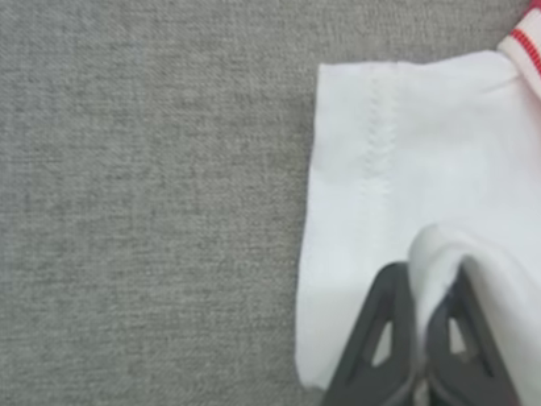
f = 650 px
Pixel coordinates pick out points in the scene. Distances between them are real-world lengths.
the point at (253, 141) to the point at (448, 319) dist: 79 millimetres
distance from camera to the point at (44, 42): 155 millimetres
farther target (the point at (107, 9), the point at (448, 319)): the point at (107, 9)
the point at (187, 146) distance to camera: 151 millimetres
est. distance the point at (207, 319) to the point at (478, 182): 70 millimetres
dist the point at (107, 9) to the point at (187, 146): 38 millimetres
